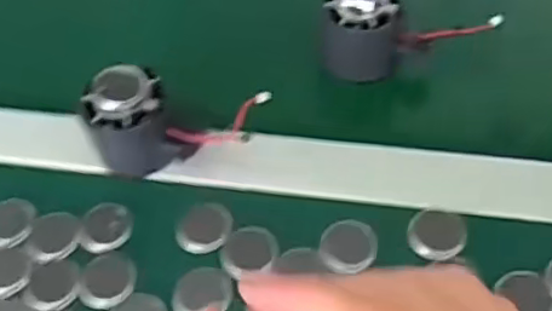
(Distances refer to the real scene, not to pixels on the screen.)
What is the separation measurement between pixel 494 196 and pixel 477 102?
899 millimetres

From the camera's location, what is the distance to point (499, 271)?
0.401 metres

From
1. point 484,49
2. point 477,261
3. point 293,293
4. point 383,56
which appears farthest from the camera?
point 484,49

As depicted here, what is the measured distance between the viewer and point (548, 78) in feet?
3.976

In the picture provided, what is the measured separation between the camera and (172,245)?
42.3 centimetres

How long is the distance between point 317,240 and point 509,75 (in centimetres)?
92.7

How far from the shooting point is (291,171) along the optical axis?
44.2 cm

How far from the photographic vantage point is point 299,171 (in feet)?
1.452

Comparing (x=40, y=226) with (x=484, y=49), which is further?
(x=484, y=49)

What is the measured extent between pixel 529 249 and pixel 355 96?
0.166m

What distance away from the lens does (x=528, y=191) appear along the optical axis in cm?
43.4

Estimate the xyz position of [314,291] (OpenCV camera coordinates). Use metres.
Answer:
(0.010, 0.036, 0.197)

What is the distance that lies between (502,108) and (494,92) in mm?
32

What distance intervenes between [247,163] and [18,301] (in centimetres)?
15.2

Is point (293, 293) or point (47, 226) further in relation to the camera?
point (47, 226)

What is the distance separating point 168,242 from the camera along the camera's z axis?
1.389 feet

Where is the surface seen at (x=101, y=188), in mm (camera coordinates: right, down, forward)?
(-106, 20, 441)

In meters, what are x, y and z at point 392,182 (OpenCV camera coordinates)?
(0.070, 0.016, 0.440)

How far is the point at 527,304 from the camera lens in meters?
0.389

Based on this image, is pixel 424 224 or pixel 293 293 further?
pixel 424 224

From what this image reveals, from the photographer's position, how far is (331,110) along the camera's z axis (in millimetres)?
532

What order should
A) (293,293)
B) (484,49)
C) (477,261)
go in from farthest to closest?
1. (484,49)
2. (477,261)
3. (293,293)

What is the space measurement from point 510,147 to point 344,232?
3.153 feet
